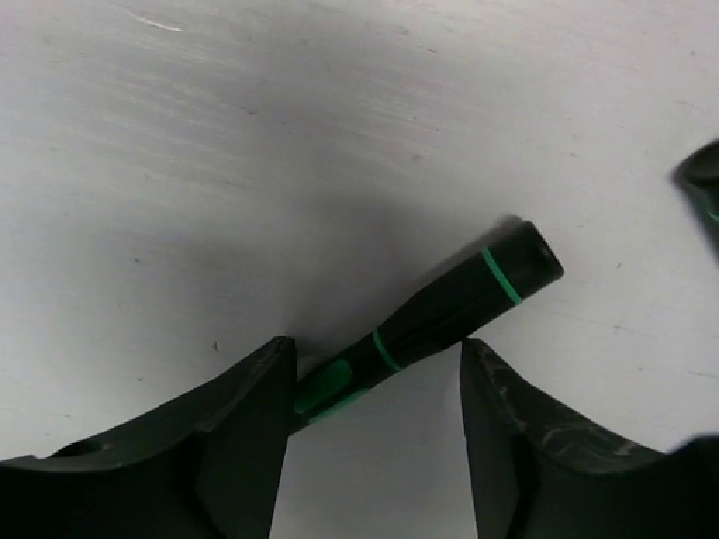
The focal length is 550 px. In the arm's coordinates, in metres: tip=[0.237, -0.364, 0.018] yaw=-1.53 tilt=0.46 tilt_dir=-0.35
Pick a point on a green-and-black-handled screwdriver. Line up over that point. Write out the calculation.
Green-and-black-handled screwdriver: at (514, 266)
Where the gripper would land: (376, 347)
Offset right in the picture ≈ 0.032 m
Offset up in the picture ≈ 0.027 m
Picture right, in the arm's axes = (cos(yaw), sin(yaw)) = (cos(-1.53), sin(-1.53)) = (0.041, -0.999)
Picture up, in the arm's axes = (-sin(yaw), cos(yaw)) = (0.999, 0.041)
Move = offset right · picture right + offset up · picture up = 0.032 · (0.041, -0.999) + 0.027 · (0.999, 0.041) = (0.028, -0.031) m
Target = tip + move = (0.237, -0.364) + (0.028, -0.031) = (0.265, -0.395) m
Length of the move = √(0.028² + (-0.031)²) = 0.042 m
Already lined up (within 0.02 m)? 0.042 ≥ 0.02, so no
